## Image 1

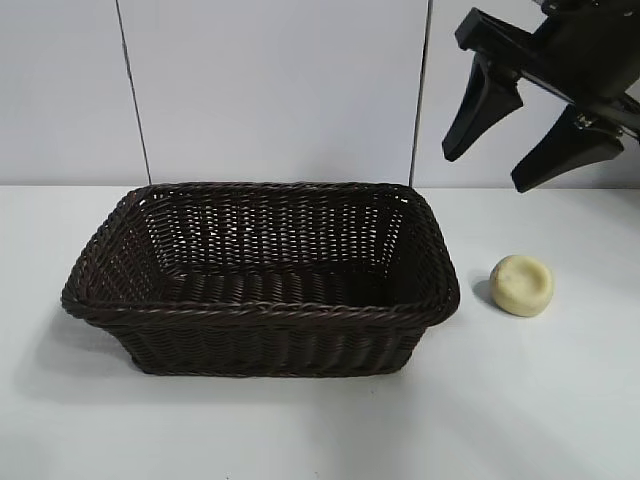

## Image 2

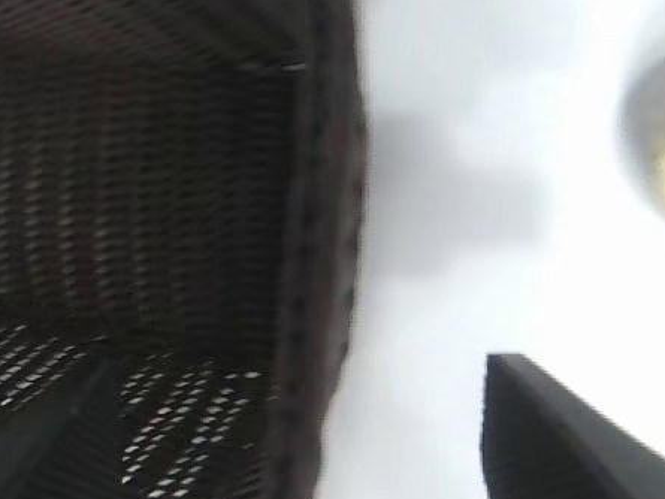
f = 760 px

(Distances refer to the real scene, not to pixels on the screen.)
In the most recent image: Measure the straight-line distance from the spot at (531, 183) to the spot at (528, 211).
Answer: 1.1 centimetres
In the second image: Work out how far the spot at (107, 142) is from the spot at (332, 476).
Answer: 17.6 centimetres
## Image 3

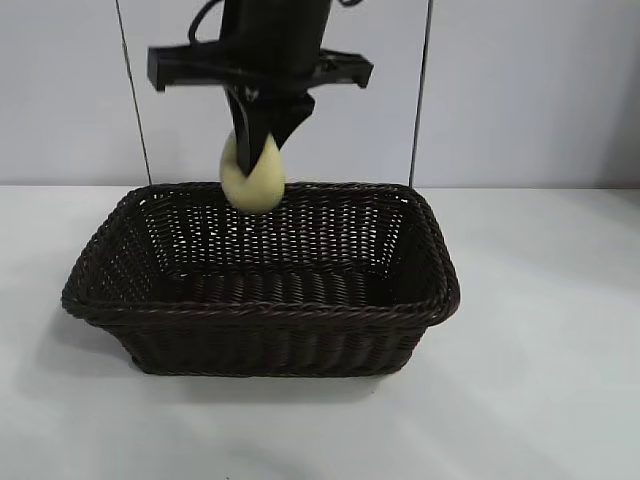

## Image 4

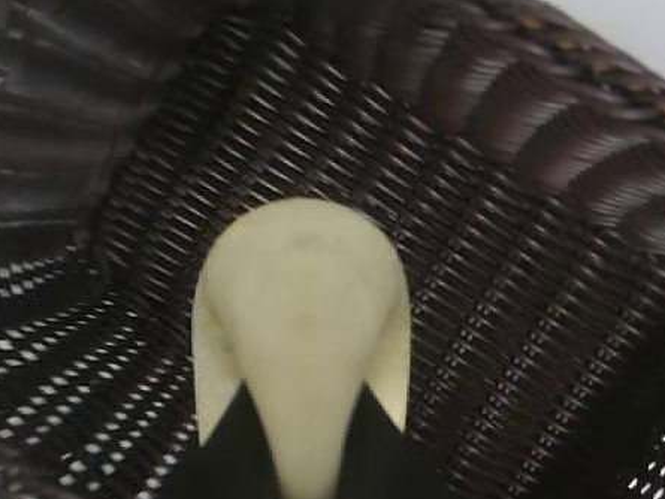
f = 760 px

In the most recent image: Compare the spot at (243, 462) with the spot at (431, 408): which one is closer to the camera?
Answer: the spot at (243, 462)
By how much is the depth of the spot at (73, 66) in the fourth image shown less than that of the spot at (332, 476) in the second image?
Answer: 7.5 centimetres
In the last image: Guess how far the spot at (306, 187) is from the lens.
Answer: 29.2 centimetres
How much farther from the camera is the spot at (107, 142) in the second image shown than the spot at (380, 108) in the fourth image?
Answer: 5.3 centimetres
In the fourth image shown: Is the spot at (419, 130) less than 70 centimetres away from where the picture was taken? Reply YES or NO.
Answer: YES
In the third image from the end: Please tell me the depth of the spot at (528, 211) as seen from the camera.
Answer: 29.3 centimetres
